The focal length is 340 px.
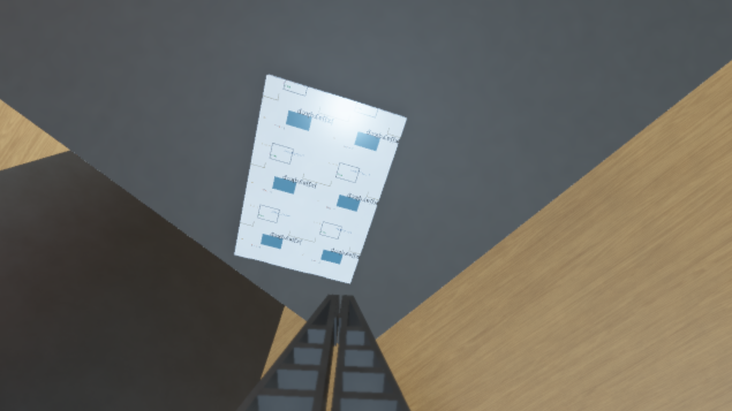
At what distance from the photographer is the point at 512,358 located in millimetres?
1649

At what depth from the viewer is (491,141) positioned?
1.359ft

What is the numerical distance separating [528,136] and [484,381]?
166.4 centimetres

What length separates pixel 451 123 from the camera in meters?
0.406

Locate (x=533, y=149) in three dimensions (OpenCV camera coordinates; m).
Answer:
(0.205, -0.070, 0.418)

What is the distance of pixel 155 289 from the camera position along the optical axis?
0.761 metres

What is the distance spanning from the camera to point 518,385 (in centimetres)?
171.8

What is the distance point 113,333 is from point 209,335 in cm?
19.2

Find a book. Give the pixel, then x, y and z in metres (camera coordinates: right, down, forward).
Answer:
(315, 179), at (-0.063, -0.033, 0.423)

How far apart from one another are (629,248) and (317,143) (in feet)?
5.094

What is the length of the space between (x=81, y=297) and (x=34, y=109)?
0.400 metres

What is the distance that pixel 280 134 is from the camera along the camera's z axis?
401mm

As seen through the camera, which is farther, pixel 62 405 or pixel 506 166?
pixel 62 405

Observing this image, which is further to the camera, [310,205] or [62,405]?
[62,405]

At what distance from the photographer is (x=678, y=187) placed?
51.69 inches

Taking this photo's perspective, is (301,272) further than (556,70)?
Yes

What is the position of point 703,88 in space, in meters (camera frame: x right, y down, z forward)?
(1.162, -0.405, 1.174)

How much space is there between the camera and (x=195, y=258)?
91.2 cm
